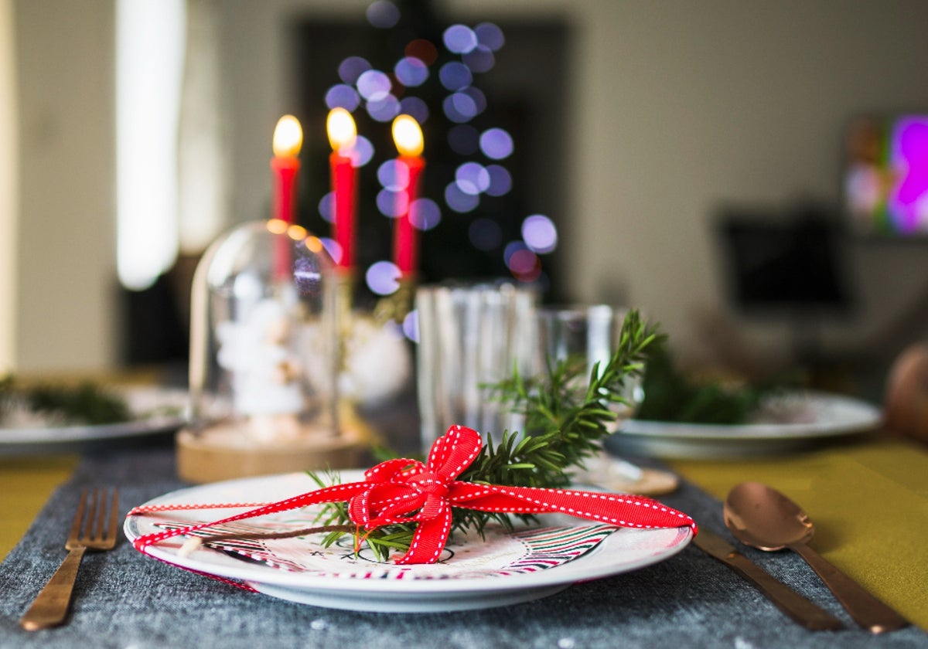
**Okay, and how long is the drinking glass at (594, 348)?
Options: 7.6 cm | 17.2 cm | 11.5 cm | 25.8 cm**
11.5 cm

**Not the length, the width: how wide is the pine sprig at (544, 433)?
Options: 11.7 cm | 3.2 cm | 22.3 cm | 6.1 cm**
6.1 cm

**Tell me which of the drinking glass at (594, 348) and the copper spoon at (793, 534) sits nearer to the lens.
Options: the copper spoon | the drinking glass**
the copper spoon

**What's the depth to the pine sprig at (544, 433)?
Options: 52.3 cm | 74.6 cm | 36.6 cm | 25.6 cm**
74.6 cm

